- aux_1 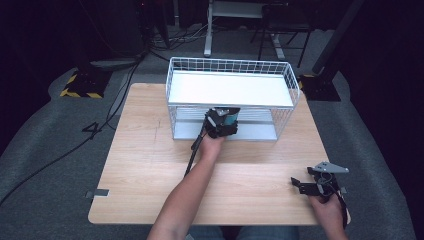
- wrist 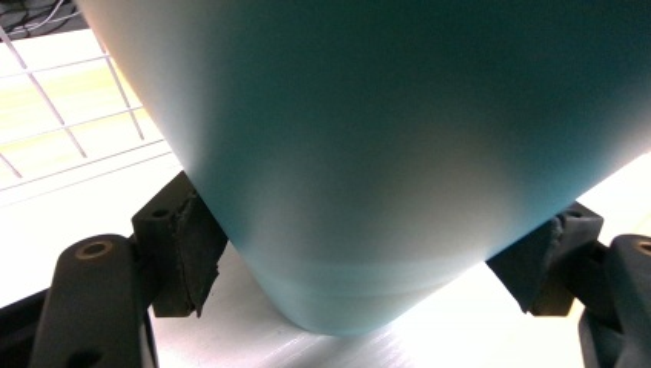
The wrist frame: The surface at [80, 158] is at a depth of 7.2 inches.
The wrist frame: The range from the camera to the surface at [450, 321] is 5.9 inches.
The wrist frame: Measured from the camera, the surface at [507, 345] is 5.7 inches away.
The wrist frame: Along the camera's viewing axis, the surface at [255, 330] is 5.6 inches out.
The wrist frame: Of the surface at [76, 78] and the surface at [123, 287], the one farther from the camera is the surface at [76, 78].
